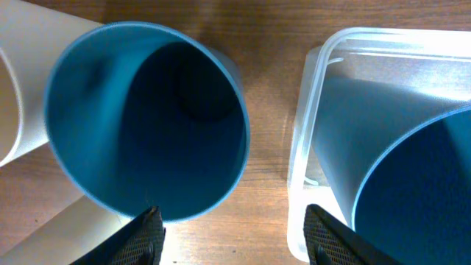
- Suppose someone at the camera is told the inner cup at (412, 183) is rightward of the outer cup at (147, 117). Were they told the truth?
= yes
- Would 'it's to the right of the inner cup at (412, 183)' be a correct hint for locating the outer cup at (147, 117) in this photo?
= no
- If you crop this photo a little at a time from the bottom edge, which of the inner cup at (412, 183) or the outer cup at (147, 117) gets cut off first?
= the inner cup
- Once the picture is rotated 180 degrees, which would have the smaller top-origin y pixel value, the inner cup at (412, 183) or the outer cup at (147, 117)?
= the inner cup
